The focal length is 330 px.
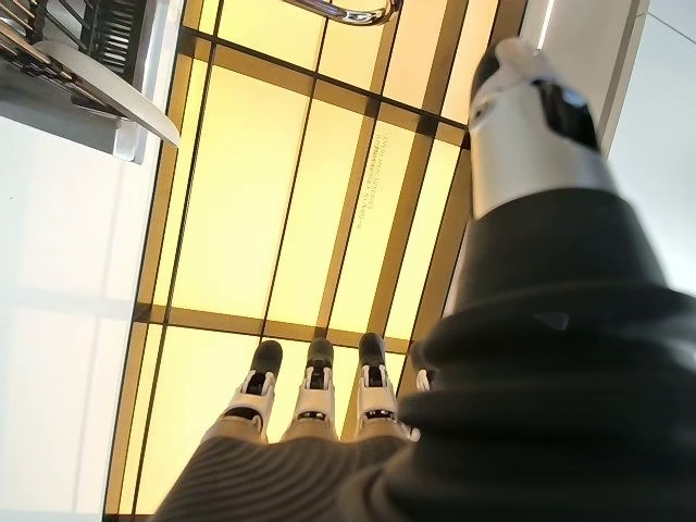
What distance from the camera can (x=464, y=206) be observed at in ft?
2.962

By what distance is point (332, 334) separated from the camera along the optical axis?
2.917 ft

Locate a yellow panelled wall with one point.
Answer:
(281,204)

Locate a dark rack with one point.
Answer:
(102, 33)

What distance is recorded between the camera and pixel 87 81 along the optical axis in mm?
388

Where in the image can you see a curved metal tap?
(358, 16)

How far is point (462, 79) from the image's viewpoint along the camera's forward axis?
84.4 cm
